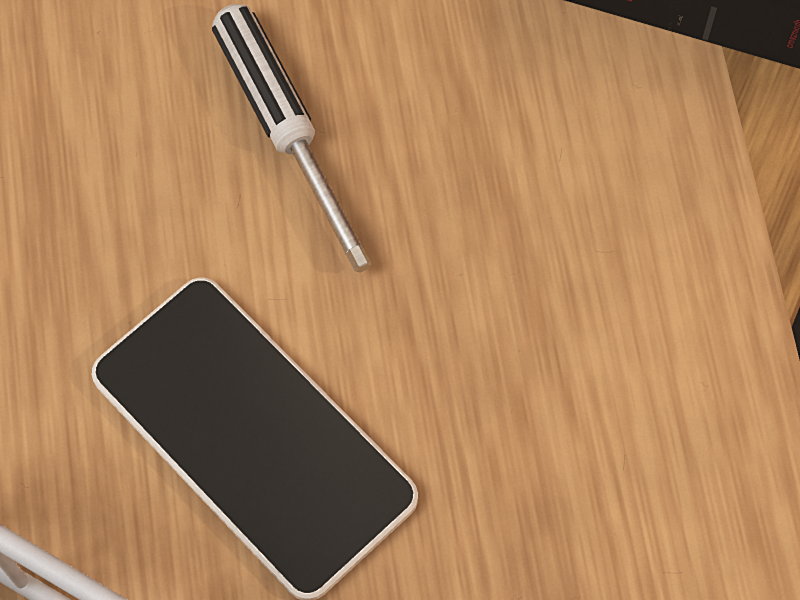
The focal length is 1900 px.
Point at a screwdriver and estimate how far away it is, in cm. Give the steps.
Location: (281, 112)
Edge pixels: (276, 148), (313, 129)
Span in pixels = sqrt((313 - 276)**2 + (148 - 129)**2) = 42 px
Actual span ~ 2.0 cm
Depth = focal length * actual span / span in pixels = 1900 * 2.0 / 42 = 90.5 cm
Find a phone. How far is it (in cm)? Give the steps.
Location: (255, 438)
Edge pixels: (144, 318), (367, 554)
Span in pixels = sqrt((367 - 144)**2 + (554 - 318)**2) = 325 px
Actual span ~ 14.9 cm
Depth = focal length * actual span / span in pixels = 1900 * 14.9 / 325 = 87.1 cm
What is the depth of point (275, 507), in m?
0.83
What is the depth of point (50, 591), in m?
0.81
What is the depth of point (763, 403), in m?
0.86
